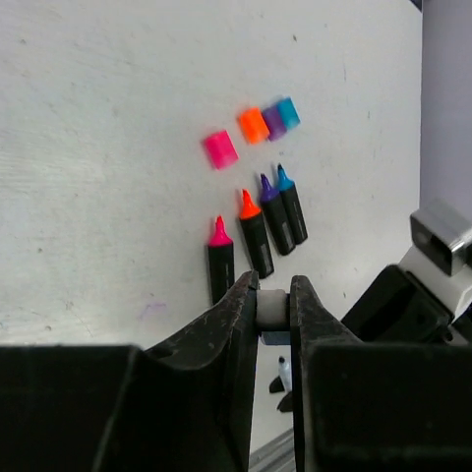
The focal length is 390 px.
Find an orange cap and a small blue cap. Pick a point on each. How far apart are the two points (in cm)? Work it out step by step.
Orange cap: at (255, 130), depth ≈ 39.6 cm
Small blue cap: at (288, 112), depth ≈ 43.4 cm
Difference in the image plane ≈ 4.6 cm
Depth difference = 43.4 - 39.6 = 3.8 cm
Distance = √(difference in the image plane² + depth difference²) = √(4.6² + 3.8²) = 6.0 cm
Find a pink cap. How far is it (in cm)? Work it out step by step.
Location: (217, 145)
Opposite edges: (213, 133), (227, 166)
Size in pixels = √((227 - 213)² + (166 - 133)²) = 36 px
Actual size ≈ 3.2 cm
Depth = focal length · actual size / size in pixels = 390 · 3.2 / 36 = 34.7 cm
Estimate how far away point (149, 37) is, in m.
0.317
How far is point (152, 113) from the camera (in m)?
0.323
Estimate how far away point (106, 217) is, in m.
0.298
